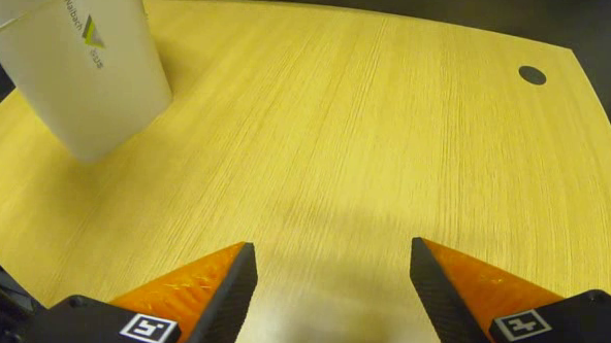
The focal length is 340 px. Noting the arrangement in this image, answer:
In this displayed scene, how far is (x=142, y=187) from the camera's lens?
368 mm

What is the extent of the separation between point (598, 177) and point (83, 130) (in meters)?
0.681

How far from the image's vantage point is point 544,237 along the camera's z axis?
29.5cm

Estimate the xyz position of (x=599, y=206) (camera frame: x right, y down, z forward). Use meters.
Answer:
(0.368, 0.081, 0.298)

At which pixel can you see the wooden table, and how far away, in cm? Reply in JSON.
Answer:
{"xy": [332, 134], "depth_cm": 39.9}

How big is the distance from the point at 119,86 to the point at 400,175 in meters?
0.357

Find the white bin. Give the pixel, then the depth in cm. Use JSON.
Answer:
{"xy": [81, 52], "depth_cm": 27.4}

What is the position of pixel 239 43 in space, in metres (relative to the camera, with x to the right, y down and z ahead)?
(-0.117, -0.242, 0.516)

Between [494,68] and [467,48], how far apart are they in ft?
0.226

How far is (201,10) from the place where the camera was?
594 millimetres

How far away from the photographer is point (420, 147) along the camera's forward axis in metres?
0.379

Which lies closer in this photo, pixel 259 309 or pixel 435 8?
pixel 259 309

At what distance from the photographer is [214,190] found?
364mm

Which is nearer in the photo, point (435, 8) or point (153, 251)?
point (153, 251)

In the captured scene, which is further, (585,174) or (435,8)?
(435,8)

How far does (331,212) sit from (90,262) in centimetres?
29.0

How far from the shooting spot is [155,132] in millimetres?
416

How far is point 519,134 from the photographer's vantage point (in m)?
0.377

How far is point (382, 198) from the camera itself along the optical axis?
1.141 ft
